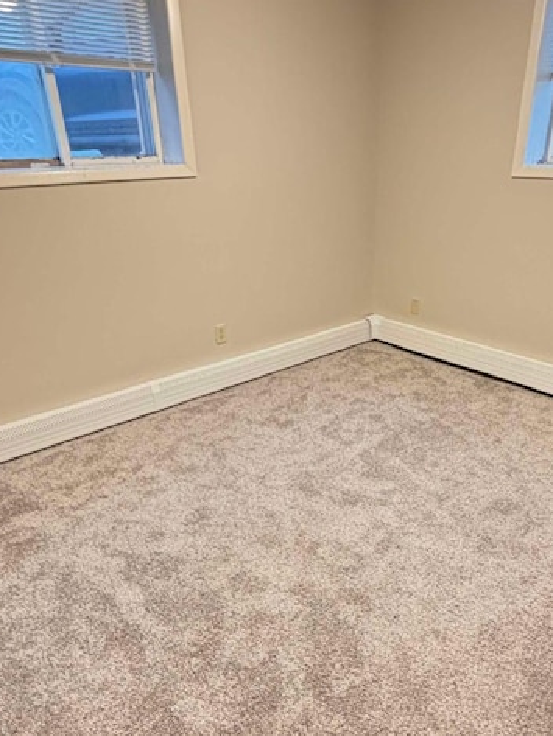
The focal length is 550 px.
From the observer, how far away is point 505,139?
10.4 feet

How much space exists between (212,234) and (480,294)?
5.53 feet

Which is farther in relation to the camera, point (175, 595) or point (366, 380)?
point (366, 380)

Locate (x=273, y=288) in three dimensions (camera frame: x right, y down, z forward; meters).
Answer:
(0.00, -0.48, 3.62)

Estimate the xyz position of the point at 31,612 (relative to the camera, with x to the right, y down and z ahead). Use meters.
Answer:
(-0.80, 0.82, 1.84)

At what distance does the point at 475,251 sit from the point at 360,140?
108 cm

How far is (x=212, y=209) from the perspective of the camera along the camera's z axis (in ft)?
10.6

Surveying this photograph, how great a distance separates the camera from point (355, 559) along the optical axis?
1972 mm

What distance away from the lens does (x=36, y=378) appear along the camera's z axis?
2.86m

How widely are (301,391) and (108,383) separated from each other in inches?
43.6

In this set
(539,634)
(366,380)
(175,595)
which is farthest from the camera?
(366,380)

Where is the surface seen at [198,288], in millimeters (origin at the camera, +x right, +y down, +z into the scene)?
(-425, -431, 3295)

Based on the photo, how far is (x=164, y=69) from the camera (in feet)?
9.74

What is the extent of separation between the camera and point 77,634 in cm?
174

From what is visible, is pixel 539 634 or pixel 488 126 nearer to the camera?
pixel 539 634

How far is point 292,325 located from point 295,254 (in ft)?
1.52

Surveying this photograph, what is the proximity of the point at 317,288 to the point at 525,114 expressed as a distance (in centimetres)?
157

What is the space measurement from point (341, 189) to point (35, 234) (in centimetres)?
196

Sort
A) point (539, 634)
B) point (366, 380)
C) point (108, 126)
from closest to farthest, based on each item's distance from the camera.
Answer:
1. point (539, 634)
2. point (108, 126)
3. point (366, 380)

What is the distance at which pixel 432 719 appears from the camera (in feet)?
4.45

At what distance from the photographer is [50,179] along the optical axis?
8.85 feet

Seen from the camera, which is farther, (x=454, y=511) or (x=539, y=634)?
(x=454, y=511)

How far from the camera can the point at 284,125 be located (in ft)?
11.2
